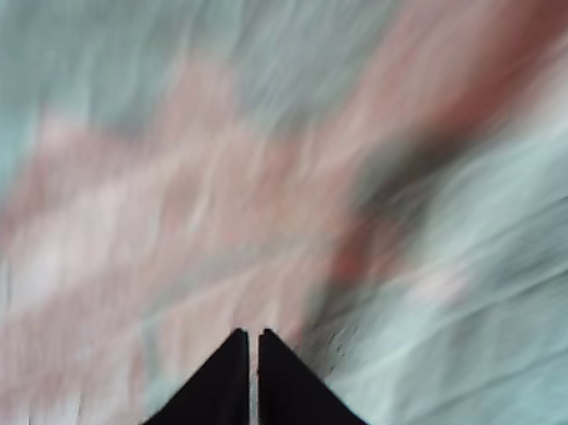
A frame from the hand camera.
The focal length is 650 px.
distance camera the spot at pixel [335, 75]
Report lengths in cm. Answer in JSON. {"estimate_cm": 20.1}
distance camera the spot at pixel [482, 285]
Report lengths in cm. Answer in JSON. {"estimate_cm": 20.7}
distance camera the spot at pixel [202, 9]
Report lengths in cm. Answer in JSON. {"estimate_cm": 19.8}
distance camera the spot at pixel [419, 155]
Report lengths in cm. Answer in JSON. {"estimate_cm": 20.3}
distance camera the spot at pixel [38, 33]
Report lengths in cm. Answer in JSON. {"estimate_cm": 19.7}
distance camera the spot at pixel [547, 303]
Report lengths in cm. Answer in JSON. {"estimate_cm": 20.8}
